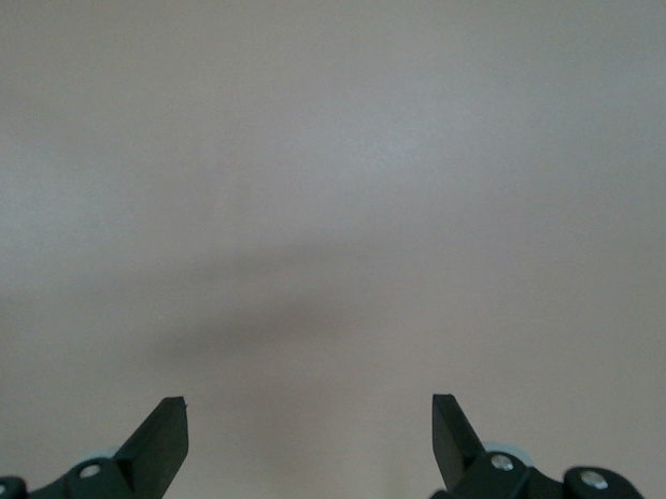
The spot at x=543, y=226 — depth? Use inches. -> about 24 in
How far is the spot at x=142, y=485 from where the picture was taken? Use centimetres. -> about 12 cm
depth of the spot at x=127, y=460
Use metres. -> about 0.12 m
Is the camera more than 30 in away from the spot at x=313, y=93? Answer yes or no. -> no
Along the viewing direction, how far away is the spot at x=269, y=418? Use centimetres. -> about 65 cm
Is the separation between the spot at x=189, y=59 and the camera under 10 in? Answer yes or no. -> no
